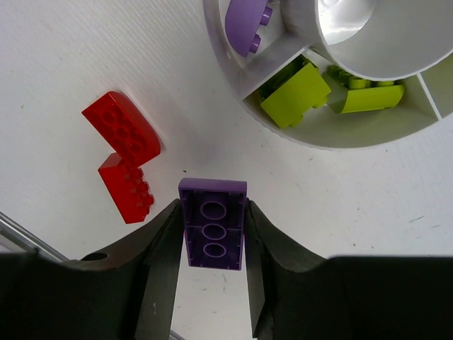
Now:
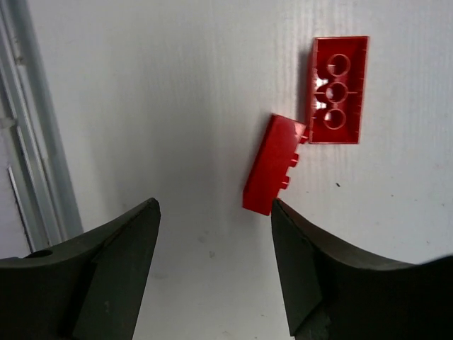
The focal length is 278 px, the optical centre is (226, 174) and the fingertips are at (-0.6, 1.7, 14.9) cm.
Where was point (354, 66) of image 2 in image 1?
[117, 113]
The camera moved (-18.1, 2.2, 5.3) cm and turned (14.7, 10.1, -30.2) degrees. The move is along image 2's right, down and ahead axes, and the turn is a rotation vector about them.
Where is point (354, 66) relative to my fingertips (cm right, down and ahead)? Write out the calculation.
Same point in image 1: (117, 113)
Lens distortion: small
With the camera's turn undone = (117, 113) rotated by (-14.7, -10.1, 30.2) degrees = (95, 120)
Parallax in x = 95 - 354 = -259 px
Pixels from centre = 95 - 226 = -131 px
Depth = (focal length × move right - pixels from centre × move ahead) / parallax = (278 × (-18.1) - (-131) × 5.3) / (-259) = (-5031.8 - (-694.3)) / (-259) = -4337.5 / (-259) = 16.7 cm
Right of the camera = (x - centre x) × depth / focal length = (354 - 226) × 16.7 / 278 = 7.7 cm
Down from the camera = (y - centre y) × depth / focal length = (66 - 174) × 16.7 / 278 = -6.5 cm
From the fingertips = (right, down, depth) - fingertips = (7.7, -6.5, 16.7) - (-0.6, 1.7, 14.9) = (8.3, -8.2, 1.8) cm
Is that point where the fingertips would close? no
